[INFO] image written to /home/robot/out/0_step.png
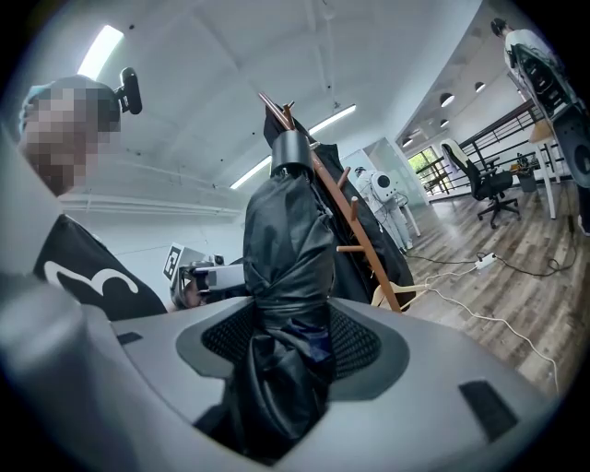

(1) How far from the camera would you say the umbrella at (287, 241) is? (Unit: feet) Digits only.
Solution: 0.3
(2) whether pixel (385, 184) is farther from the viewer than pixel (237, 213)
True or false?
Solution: false
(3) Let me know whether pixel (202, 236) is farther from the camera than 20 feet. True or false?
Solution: false
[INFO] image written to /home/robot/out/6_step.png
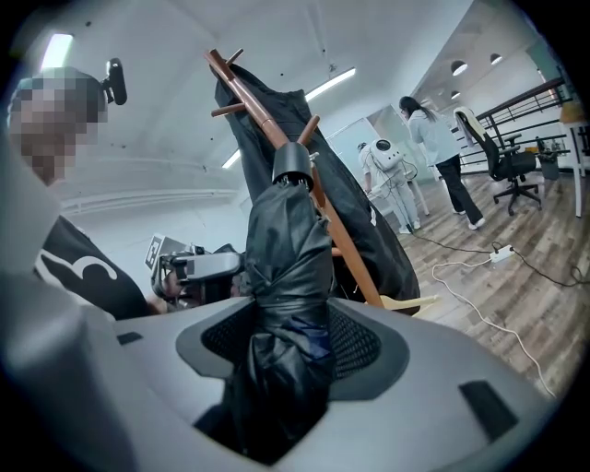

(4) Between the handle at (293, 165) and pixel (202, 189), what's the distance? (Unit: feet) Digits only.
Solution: 12.9
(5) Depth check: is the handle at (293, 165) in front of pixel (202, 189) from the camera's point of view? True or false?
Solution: true
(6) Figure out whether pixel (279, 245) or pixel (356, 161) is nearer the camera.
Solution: pixel (279, 245)
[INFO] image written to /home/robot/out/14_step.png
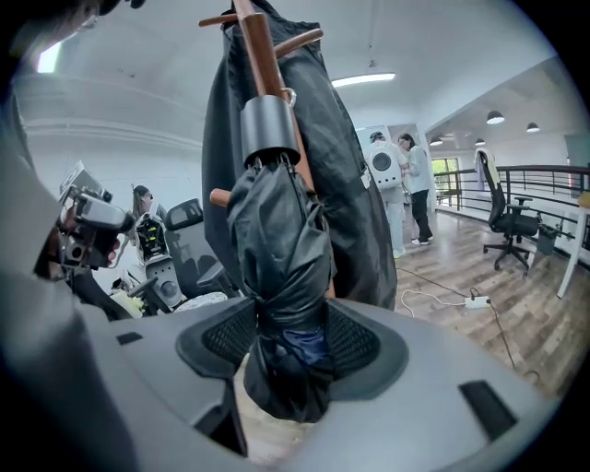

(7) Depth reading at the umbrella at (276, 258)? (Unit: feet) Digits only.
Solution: 0.3
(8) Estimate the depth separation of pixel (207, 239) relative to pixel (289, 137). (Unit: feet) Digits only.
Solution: 0.6
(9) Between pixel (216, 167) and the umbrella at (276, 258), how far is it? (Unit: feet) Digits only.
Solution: 0.8
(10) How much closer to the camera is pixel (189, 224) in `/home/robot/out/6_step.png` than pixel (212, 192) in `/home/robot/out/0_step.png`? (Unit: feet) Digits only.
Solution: 2.4
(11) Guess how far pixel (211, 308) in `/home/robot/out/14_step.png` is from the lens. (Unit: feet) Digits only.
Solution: 0.2
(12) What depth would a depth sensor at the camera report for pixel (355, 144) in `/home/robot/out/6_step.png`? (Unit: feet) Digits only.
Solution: 10.3
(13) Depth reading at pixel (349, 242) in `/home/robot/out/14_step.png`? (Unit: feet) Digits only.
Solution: 0.5
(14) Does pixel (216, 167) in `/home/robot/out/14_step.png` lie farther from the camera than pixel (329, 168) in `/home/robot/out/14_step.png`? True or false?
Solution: true
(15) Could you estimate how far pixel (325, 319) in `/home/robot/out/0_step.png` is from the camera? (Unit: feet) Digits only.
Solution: 0.3
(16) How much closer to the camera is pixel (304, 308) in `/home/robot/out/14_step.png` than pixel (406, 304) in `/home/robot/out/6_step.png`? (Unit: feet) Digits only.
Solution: 0.7
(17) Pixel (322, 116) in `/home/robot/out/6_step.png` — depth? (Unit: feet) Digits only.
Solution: 10.3
